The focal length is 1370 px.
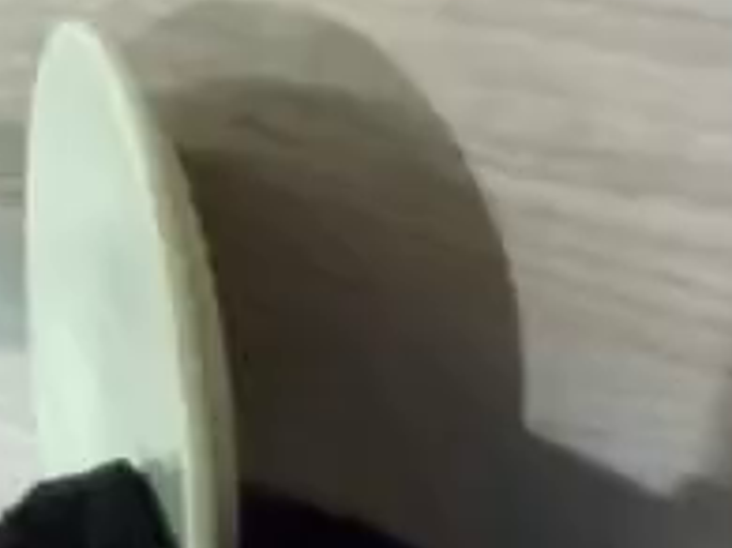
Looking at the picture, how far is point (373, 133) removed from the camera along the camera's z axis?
8.23 inches

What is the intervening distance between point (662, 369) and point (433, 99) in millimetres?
50

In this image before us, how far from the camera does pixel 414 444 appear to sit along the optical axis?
215mm

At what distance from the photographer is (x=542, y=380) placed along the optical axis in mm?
200

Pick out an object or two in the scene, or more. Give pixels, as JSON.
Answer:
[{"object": "small round cream-yellow plate", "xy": [125, 279]}]

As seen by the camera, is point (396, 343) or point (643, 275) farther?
point (396, 343)

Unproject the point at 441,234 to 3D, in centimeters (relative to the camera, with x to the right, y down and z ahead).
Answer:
(1.0, -0.5, 20.5)

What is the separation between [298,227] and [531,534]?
0.196ft

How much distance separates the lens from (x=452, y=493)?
0.213 meters

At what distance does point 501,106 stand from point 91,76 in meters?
0.057

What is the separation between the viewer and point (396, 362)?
0.214 m

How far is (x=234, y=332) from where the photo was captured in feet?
0.766

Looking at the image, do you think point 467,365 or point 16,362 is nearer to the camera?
point 467,365

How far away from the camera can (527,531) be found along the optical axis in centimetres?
20.5

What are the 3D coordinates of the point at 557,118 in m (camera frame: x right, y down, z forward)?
(0.025, -0.020, 0.191)

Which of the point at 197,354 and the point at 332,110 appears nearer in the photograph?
the point at 197,354

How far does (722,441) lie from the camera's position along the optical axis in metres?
0.186

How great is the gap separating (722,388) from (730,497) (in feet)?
0.048
